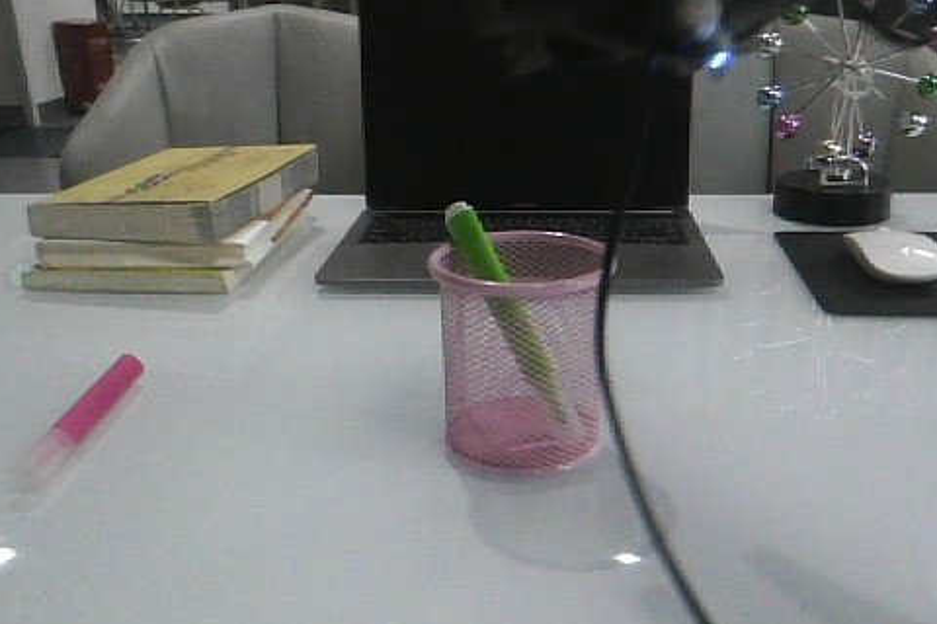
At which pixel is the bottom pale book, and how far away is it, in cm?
(219, 281), 70.5 cm
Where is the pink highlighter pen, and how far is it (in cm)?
(120, 377), 54.2 cm
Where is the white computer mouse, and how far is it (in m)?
(908, 256), 0.705 m
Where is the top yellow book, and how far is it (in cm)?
(174, 201), 69.8 cm
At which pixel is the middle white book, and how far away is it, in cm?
(243, 246), 71.3 cm
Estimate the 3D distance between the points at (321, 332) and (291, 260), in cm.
18.1
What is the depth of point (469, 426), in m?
0.462
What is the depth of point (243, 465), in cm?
48.1
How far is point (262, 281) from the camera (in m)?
0.744
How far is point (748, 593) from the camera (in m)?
0.383
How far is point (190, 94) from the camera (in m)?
1.223
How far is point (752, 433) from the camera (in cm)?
50.8
